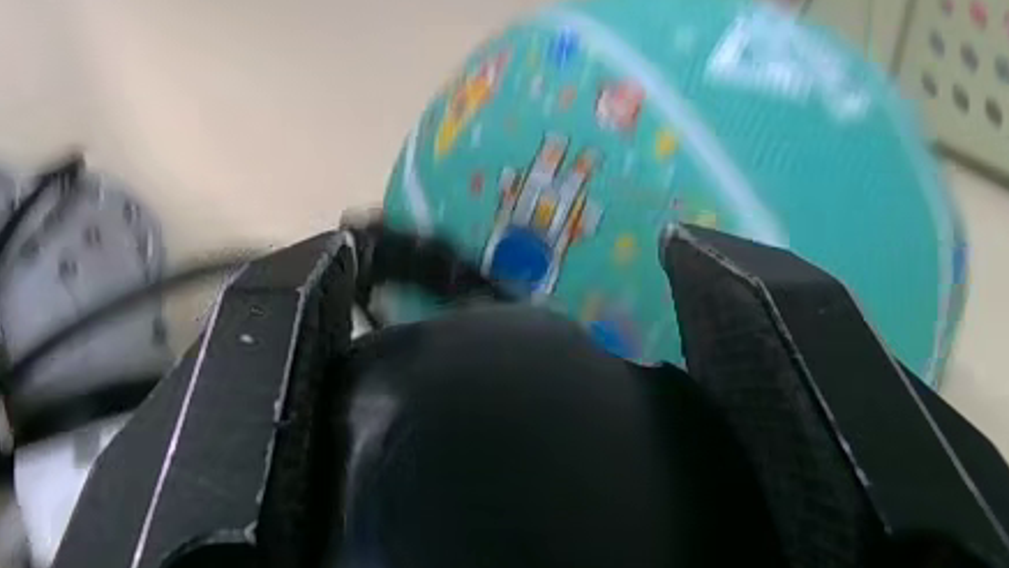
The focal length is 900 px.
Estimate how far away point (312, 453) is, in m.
0.071
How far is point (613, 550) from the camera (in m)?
0.065
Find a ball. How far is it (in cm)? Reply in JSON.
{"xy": [629, 111], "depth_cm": 21.4}
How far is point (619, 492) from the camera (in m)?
0.068
